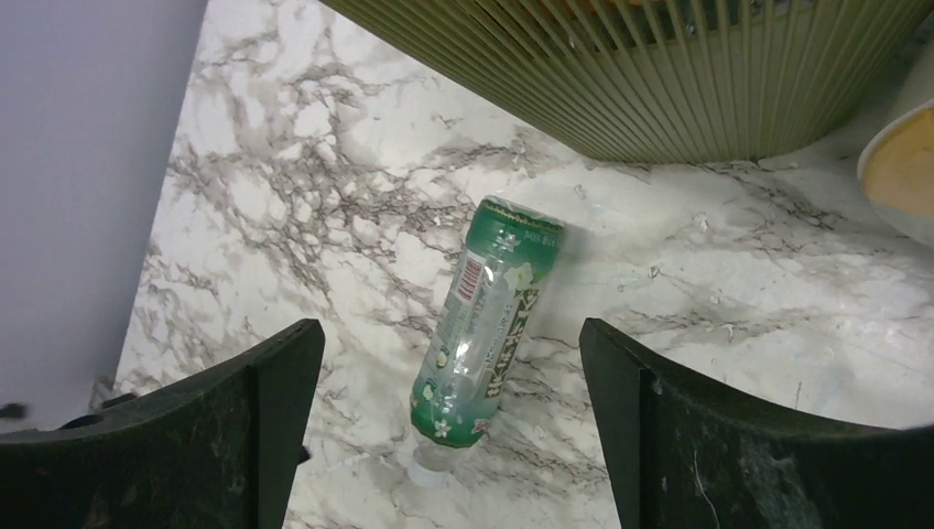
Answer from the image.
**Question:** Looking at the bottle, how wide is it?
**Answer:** Around 2.2 inches.

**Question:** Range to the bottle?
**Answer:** Around 12.2 inches.

